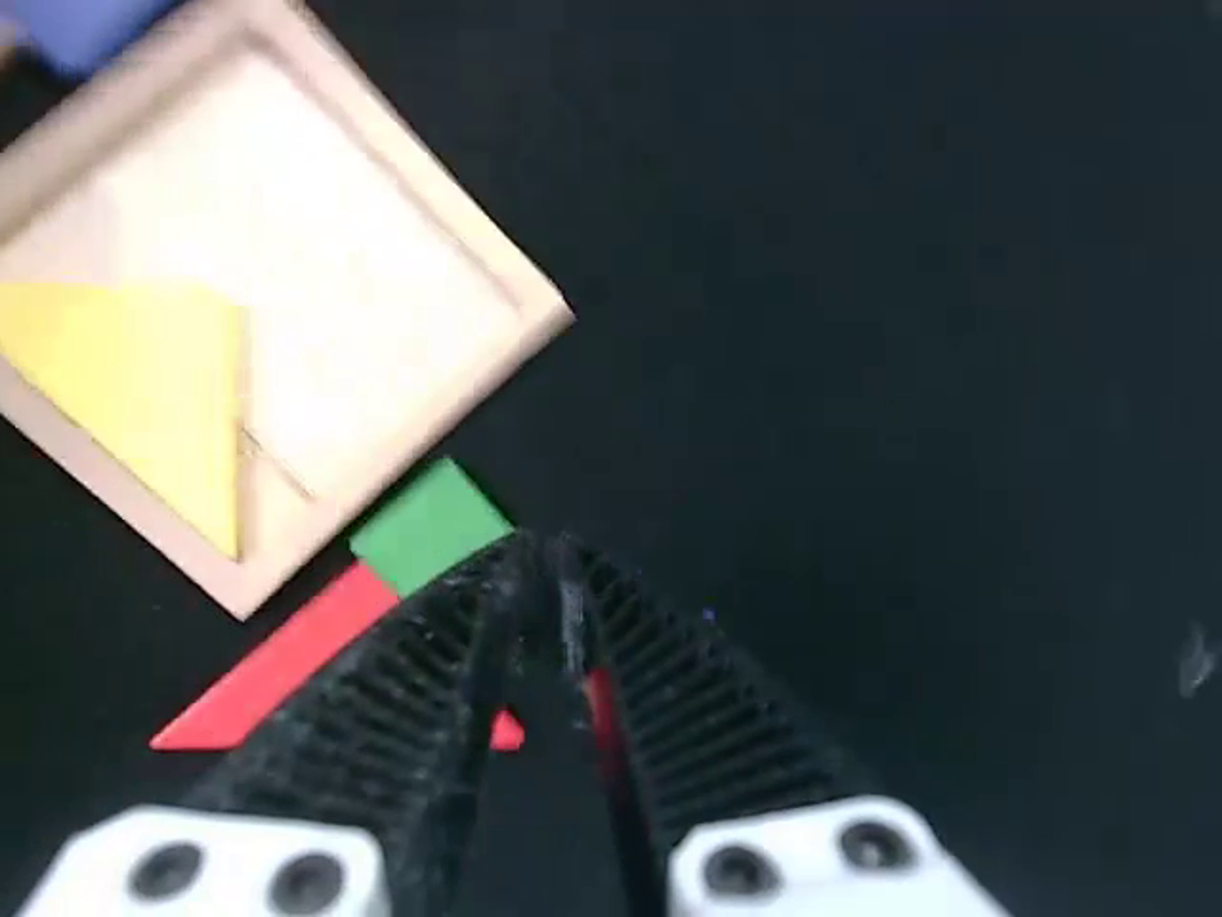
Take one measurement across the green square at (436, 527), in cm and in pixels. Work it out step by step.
True size: about 3.6 cm
Edge pixels: (379, 578), (480, 489)
Size in the image = sqrt((480 - 379)^2 + (578 - 489)^2) = 135 px
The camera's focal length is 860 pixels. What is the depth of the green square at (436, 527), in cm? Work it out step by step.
Distance = focal length * true size / size in the image = 860 * 3.6 / 135 = 22.9 cm
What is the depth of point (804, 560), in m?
0.276
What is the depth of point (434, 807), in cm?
8.5
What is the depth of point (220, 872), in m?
0.073
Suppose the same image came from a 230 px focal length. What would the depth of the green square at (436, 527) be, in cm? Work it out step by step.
Distance = focal length * true size / size in the image = 230 * 3.6 / 135 = 6.1 cm
